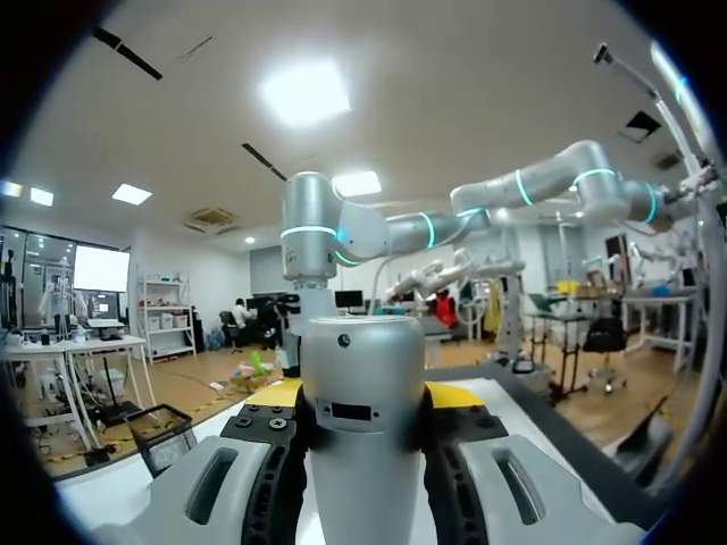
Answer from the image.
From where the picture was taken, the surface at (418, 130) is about 2.1 m away.
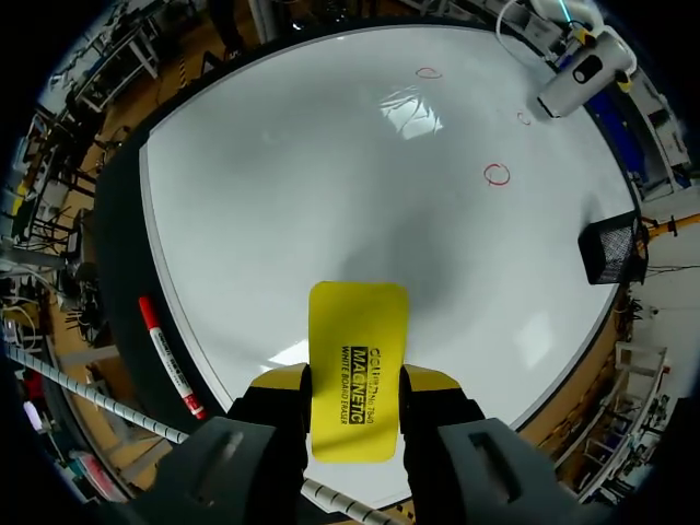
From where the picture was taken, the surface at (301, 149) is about 0.2 m away.
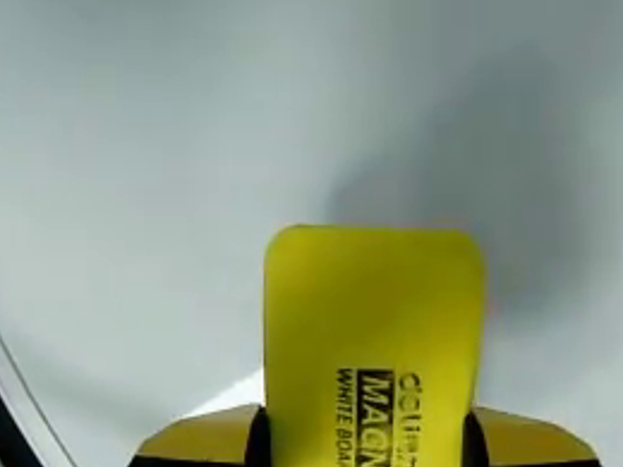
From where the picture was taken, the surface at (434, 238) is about 0.1 m away.
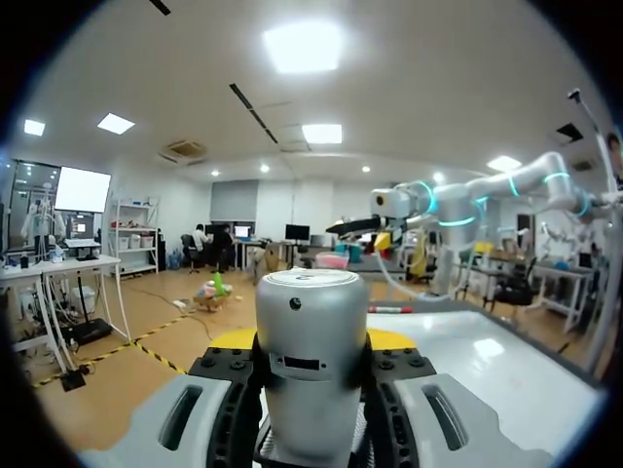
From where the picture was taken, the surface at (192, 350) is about 1.3 m away.
